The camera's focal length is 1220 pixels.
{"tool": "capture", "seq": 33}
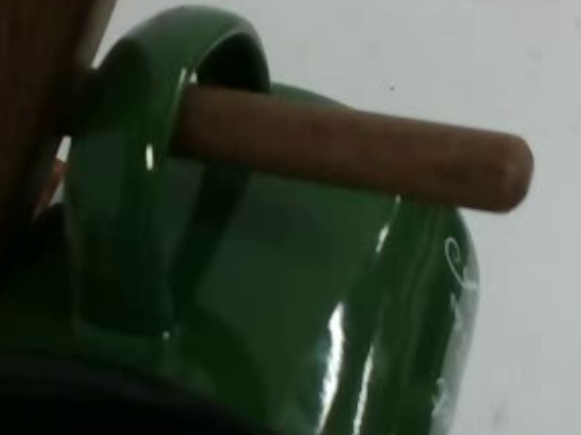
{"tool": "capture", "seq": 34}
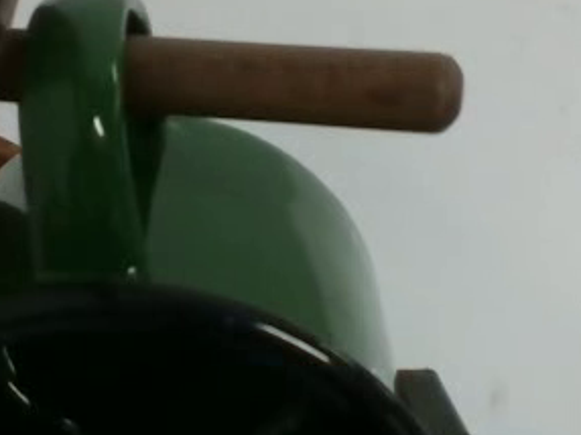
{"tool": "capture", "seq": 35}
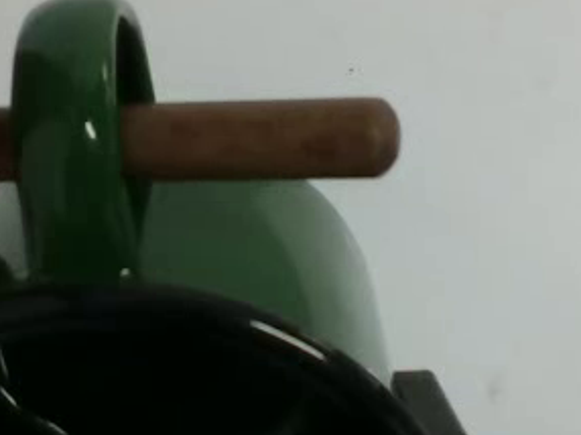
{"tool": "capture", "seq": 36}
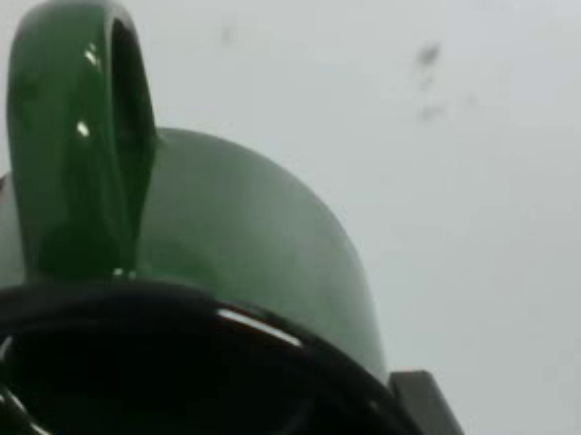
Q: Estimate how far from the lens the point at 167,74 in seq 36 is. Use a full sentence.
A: The camera is separated from the point at 167,74 in seq 36 by 0.367 m.
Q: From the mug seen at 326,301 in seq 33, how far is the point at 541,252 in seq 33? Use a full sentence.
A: The vector from the mug seen at 326,301 in seq 33 to the point at 541,252 in seq 33 has a length of 0.220 m.
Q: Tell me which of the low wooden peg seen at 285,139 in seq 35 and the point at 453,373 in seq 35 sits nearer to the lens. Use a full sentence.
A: Between the low wooden peg seen at 285,139 in seq 35 and the point at 453,373 in seq 35, the one that comes first in depth is the low wooden peg seen at 285,139 in seq 35.
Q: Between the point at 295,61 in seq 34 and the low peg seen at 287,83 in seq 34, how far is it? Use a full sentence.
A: The vector from the low peg seen at 287,83 in seq 34 to the point at 295,61 in seq 34 has a length of 0.003 m.
